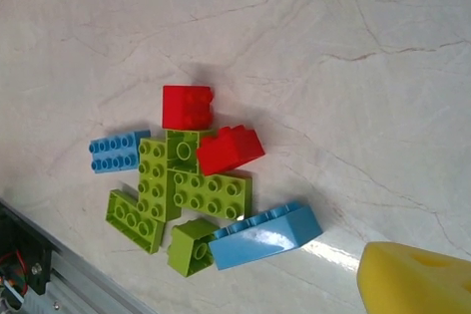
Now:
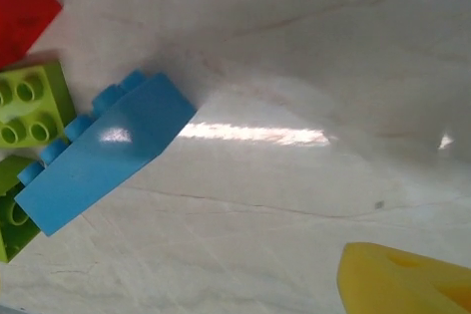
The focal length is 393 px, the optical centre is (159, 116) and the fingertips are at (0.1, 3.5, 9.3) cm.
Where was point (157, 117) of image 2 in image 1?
[300, 229]
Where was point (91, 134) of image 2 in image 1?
[264, 225]
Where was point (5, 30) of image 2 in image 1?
[239, 161]
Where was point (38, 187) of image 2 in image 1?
[224, 242]
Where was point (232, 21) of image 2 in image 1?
[355, 194]
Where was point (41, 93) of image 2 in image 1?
[238, 192]
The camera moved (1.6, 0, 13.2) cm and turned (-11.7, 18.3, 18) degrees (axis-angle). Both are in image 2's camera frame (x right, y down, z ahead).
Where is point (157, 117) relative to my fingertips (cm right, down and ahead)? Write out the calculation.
In image 1: (300, 229)
Lens distortion: small, but there's too little parallax to triangulate reliably
Depth by eye ≈ 11.6 cm
Right of the camera = (x - centre x) * depth / focal length = (157 - 159) * 11.6 / 393 = -0.1 cm
Down from the camera = (y - centre y) * depth / focal length = (117 - 116) * 11.6 / 393 = 0.0 cm
Offset = (right, down, depth) - fingertips = (-0.1, 0.0, 11.6) - (0.1, 3.5, 9.3) = (-0.2, -3.5, 2.3) cm
If I closed now, would that point be between the fingertips? no
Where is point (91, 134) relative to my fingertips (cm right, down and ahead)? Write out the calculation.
In image 1: (264, 225)
Lens distortion: small
Corrected for the turn = (264, 225) rotated by (11.7, -18.3, -18) degrees = (151, 124)
Parallax in x = 151 - 91 = 60 px
Pixels from centre = 151 - 159 = -8 px
Depth = (focal length * move right - pixels from centre * move ahead) / parallax = (393 * 1.6 - (-8) * 13.2) / 60 = (628.8 - (-105.6)) / 60 = 734.4 / 60 = 12.2 cm
Right of the camera = (x - centre x) * depth / focal length = (91 - 159) * 12.2 / 393 = -2.1 cm
Down from the camera = (y - centre y) * depth / focal length = (134 - 116) * 12.2 / 393 = 0.6 cm
Offset = (right, down, depth) - fingertips = (-2.1, 0.6, 12.2) - (0.1, 3.5, 9.3) = (-2.2, -2.9, 2.9) cm
If I closed now, would that point be between the fingertips? no
